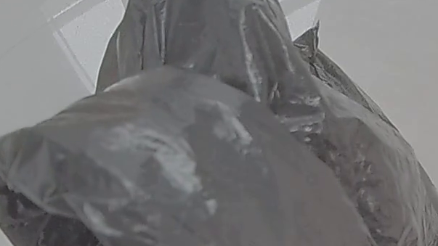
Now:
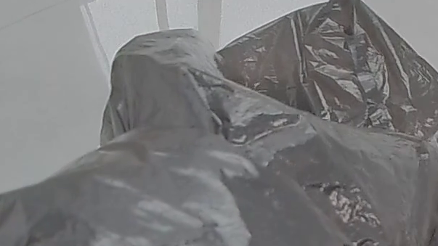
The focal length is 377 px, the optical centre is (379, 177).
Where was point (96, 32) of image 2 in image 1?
[73, 54]
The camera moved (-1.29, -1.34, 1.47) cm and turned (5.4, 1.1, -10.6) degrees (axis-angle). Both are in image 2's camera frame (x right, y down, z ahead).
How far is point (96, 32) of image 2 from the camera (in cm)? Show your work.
Same point in image 1: (73, 54)
Lens distortion: too large to triangulate
Depth ≈ 41.7 cm
